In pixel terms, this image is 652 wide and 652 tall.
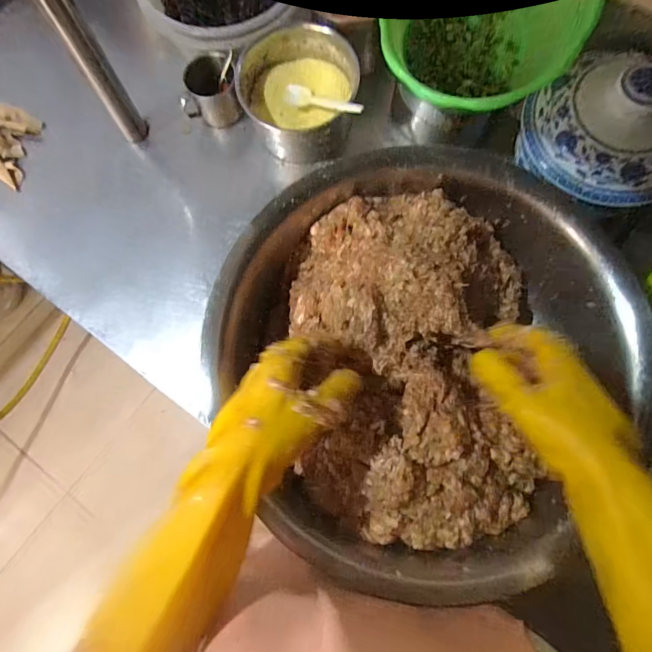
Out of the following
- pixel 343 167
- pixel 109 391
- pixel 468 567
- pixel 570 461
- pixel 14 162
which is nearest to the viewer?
pixel 570 461

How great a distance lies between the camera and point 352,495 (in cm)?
37.2

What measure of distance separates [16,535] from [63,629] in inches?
14.40

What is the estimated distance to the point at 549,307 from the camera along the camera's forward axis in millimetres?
484

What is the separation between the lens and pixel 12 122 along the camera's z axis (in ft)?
1.961

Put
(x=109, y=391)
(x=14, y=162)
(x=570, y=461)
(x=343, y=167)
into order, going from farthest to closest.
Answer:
(x=109, y=391) > (x=14, y=162) > (x=343, y=167) > (x=570, y=461)

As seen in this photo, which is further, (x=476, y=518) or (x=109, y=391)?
(x=109, y=391)

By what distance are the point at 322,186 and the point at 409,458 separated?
286 millimetres

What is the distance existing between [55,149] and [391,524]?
0.689m

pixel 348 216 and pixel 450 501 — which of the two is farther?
pixel 348 216

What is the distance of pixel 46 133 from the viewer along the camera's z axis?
2.009 feet

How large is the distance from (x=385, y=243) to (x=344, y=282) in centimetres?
5.7

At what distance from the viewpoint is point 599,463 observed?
270mm

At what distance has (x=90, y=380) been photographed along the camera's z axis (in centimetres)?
131.0

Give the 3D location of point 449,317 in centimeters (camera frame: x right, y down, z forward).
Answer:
(11.5, -0.8, 38.1)

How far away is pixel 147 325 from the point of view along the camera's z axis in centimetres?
54.7

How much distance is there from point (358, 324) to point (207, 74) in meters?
0.426

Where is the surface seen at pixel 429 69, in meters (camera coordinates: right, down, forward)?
(0.132, -0.327, 0.522)

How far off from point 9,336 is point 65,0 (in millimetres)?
1114

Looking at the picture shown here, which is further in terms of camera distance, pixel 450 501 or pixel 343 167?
pixel 343 167

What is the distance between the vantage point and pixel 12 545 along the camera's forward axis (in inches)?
57.41

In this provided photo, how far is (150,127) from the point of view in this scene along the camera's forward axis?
2.038ft

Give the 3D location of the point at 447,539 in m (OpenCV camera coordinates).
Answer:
(0.111, 0.195, 0.375)
